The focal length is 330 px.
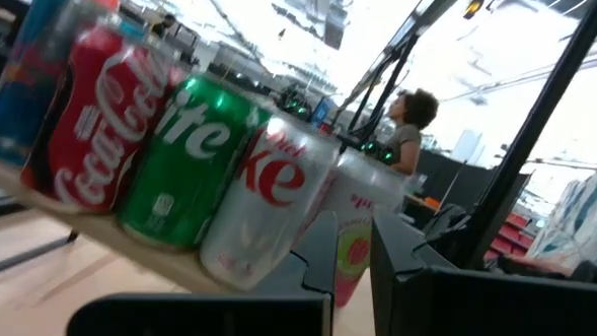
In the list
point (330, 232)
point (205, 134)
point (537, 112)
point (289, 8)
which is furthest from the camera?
point (289, 8)

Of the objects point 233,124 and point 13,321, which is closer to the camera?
point 233,124

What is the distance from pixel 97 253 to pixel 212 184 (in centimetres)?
31.5

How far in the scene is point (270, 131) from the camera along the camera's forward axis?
8.59 inches

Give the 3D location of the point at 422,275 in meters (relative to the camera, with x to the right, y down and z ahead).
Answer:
(0.024, 0.021, 0.063)

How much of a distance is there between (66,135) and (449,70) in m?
4.998

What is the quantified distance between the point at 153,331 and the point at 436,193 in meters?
4.287

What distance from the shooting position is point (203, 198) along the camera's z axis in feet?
0.743

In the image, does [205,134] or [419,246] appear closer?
[419,246]

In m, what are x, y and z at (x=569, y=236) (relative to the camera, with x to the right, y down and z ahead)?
(1.859, 0.467, 2.183)

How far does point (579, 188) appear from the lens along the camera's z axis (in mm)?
2324

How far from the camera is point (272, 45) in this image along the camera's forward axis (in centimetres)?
502.7

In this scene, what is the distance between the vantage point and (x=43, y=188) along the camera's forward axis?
0.211 metres

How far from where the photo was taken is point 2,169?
0.766 ft

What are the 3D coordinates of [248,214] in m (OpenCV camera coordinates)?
(-0.032, 0.031, 0.216)

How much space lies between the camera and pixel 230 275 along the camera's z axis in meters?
0.219

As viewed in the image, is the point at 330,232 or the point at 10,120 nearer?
the point at 330,232

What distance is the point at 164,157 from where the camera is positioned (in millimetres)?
215

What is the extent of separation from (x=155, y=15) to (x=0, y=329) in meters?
5.829

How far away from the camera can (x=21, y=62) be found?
0.744ft

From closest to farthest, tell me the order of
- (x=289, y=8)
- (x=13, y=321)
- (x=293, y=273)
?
(x=293, y=273)
(x=13, y=321)
(x=289, y=8)

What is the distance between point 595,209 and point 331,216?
2.748 meters

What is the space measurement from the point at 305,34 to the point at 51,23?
5.091 m
